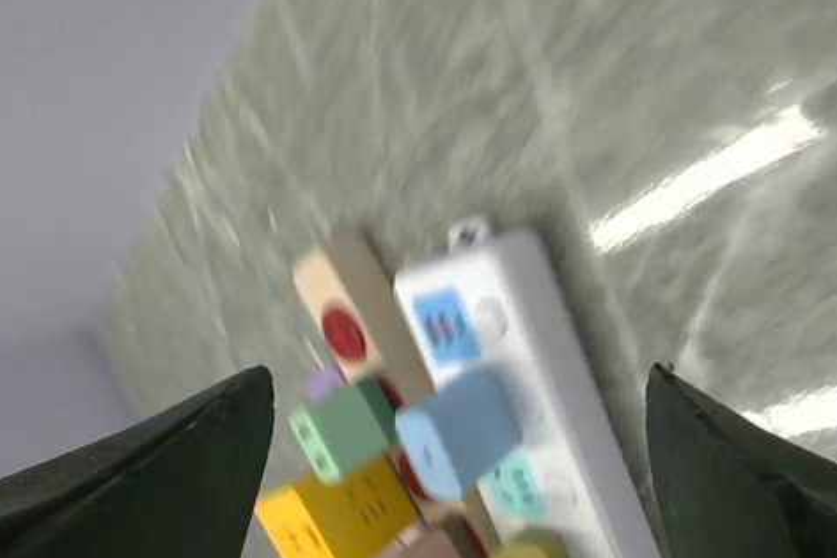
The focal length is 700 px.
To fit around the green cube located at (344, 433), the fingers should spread 0.05 meters.
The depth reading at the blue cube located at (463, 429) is 0.30 meters.
